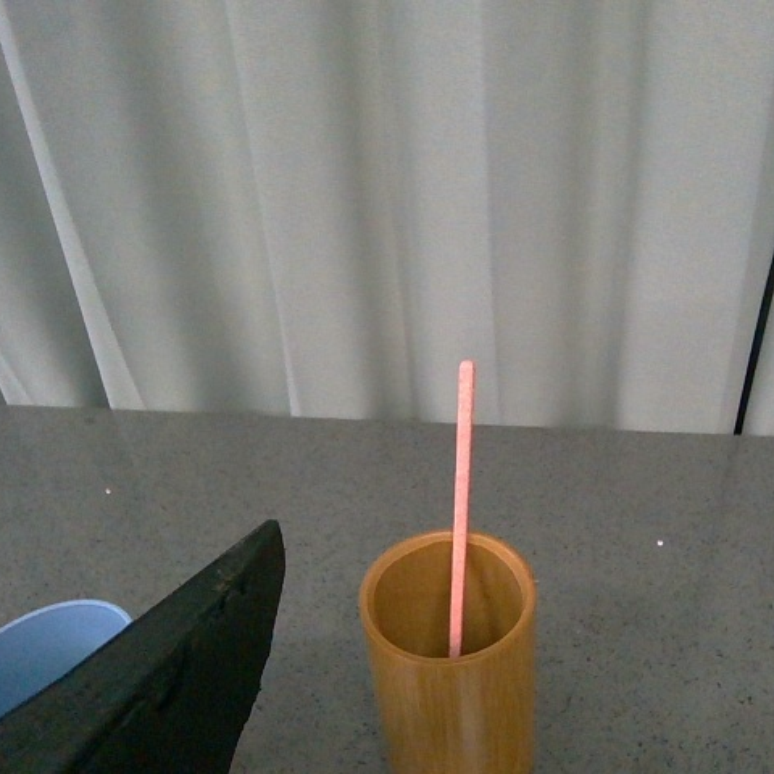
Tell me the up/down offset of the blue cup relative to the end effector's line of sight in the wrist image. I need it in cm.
19.1 centimetres down.

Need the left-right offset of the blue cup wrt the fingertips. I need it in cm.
22.4 centimetres to the left.

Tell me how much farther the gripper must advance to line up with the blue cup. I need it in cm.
Approximately 13.0 centimetres.

